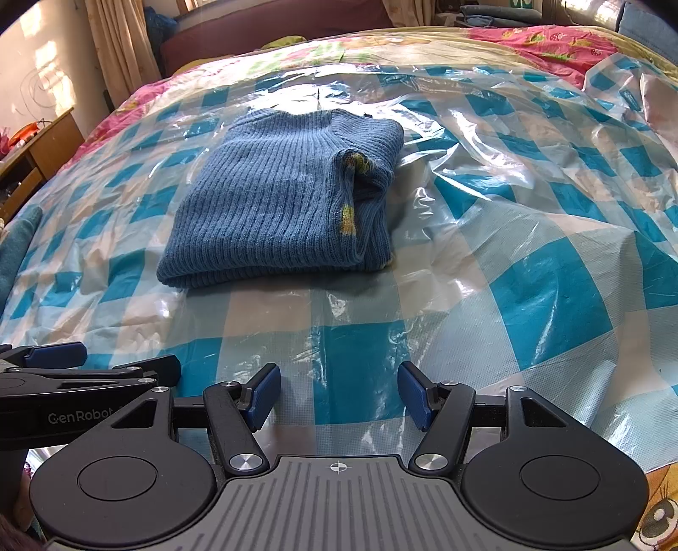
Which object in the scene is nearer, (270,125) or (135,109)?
(270,125)

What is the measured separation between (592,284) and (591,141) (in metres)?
0.342

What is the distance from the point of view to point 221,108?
0.486 m

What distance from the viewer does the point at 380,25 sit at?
1.482m

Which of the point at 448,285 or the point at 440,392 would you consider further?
the point at 448,285

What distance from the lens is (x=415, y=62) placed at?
0.539 meters

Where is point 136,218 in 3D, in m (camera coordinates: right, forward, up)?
(-0.237, 0.306, 0.086)

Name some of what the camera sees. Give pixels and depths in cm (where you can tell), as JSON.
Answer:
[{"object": "blue ribbed knit sweater", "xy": [279, 198], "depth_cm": 20.8}, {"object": "pink floral bedspread", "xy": [547, 40]}]

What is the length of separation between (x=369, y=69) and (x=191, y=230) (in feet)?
1.672

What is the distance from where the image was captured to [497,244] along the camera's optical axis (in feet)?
0.542

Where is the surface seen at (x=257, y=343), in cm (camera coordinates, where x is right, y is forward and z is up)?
(-4.9, 18.1, -3.0)

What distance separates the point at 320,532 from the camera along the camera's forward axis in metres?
0.039

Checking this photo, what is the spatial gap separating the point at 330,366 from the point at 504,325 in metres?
0.095

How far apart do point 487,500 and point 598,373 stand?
0.365 feet

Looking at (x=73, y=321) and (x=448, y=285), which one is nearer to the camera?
(x=448, y=285)

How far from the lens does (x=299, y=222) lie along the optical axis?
0.623ft

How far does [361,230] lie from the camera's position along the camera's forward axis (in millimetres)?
192

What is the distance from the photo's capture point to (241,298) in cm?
20.5
